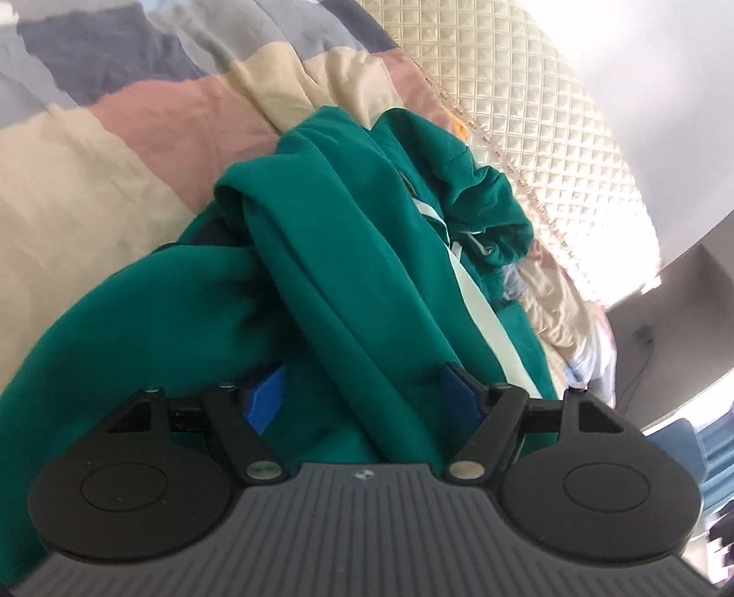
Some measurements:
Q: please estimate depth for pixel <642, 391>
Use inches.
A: Pixel <642, 391> sits about 45.6in away.
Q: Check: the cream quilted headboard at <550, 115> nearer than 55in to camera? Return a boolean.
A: True
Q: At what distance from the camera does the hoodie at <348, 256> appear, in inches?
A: Around 5.6in.
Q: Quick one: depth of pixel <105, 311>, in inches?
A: Its depth is about 3.9in.
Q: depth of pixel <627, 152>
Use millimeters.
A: Approximately 878mm.
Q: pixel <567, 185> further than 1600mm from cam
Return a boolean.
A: False
